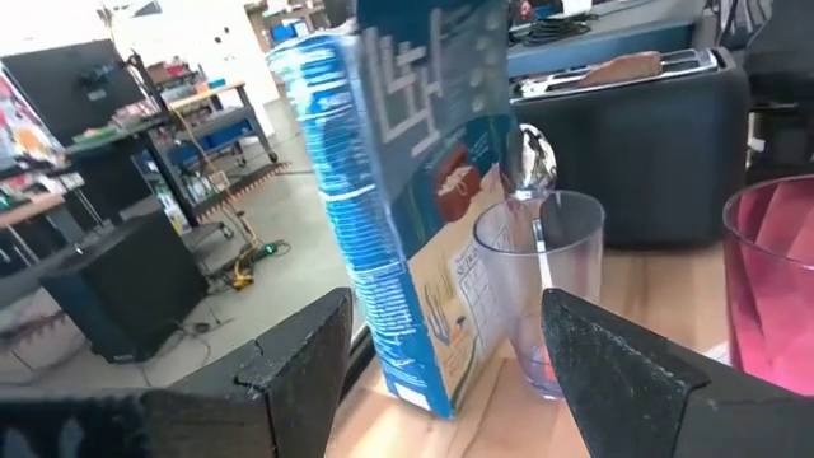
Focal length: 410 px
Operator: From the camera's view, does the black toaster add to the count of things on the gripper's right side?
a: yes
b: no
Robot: a
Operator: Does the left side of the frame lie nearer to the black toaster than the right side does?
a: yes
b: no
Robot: b
